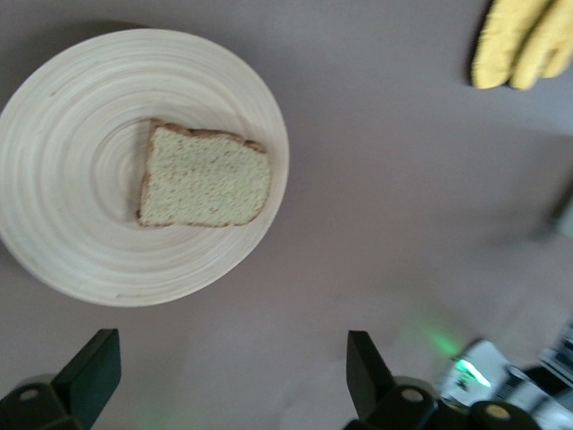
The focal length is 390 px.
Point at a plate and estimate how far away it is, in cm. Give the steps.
Position in the image: (56, 163)
Endpoints: (30, 273), (243, 61)
Size in pixels = sqrt((243 - 30)**2 + (273 - 61)**2) = 301 px
True size ~ 29.8 cm
Depth = focal length * true size / size in pixels = 390 * 29.8 / 301 = 38.6 cm
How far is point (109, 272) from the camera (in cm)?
43.7
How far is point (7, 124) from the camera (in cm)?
31.6
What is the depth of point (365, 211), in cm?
62.7
